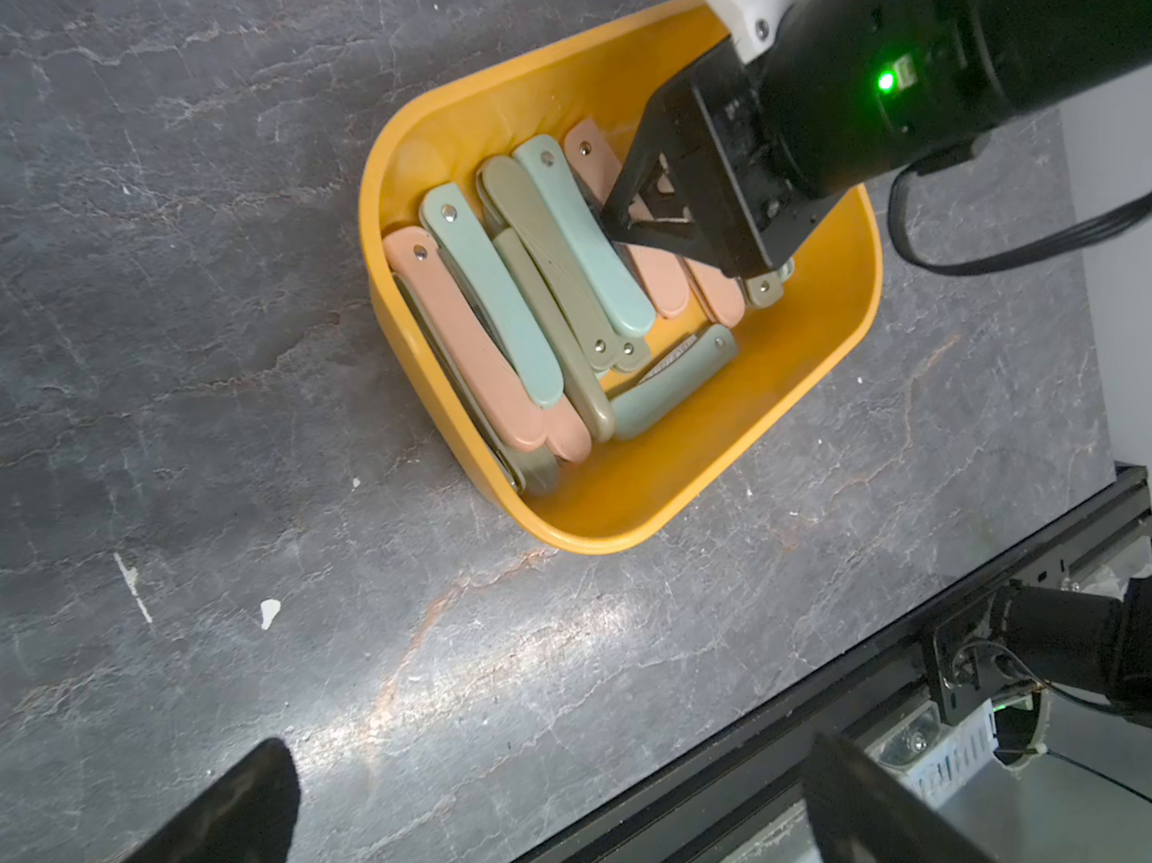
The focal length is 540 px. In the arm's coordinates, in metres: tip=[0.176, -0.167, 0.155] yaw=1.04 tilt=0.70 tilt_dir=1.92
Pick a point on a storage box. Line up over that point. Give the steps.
Storage box: at (652, 485)
Spot straight below the gripper: (382, 601)
Gap right in the image ≈ 0.099 m
Gap up in the image ≈ 0.045 m
Image right, in the arm's axes = (cos(yaw), sin(yaw)) = (cos(1.04), sin(1.04)) = (0.506, 0.862)
Image up, in the arm's axes = (-sin(yaw), cos(yaw)) = (-0.862, 0.506)
Move = gap right × image right + gap up × image up = 0.099 × (0.506, 0.862) + 0.045 × (-0.862, 0.506) = (0.011, 0.108) m
New position = tip + move = (0.176, -0.167) + (0.011, 0.108) = (0.187, -0.059) m
Length of the move = √(0.011² + 0.108²) = 0.109 m
Lined up before the move (within 0.02 m)? 0.109 ≥ 0.02, so no
